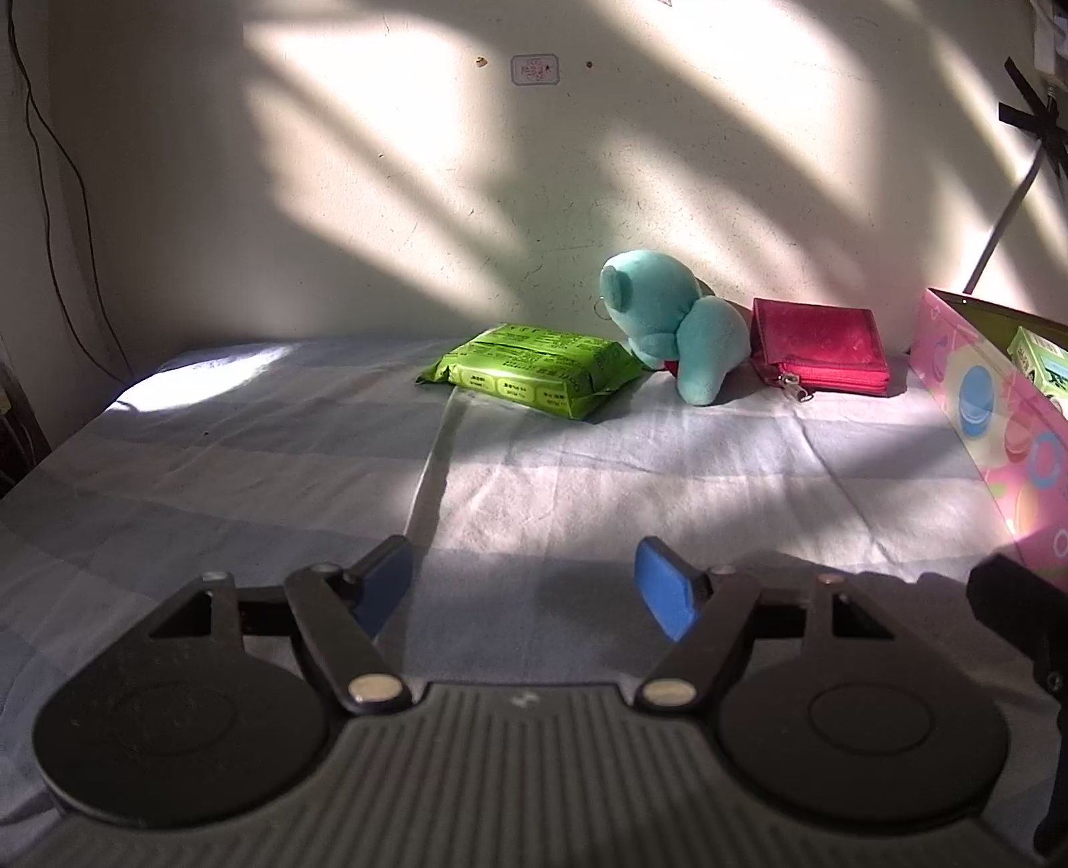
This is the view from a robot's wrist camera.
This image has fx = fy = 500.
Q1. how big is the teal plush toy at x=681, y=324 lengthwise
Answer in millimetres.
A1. 102mm.

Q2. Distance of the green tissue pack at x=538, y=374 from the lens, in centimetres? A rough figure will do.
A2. 29cm.

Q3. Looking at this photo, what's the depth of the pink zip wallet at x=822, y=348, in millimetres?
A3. 298mm.

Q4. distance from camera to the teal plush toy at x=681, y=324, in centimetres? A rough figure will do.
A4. 30cm.

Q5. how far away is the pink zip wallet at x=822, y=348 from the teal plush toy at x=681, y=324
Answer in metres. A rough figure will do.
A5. 0.11m.

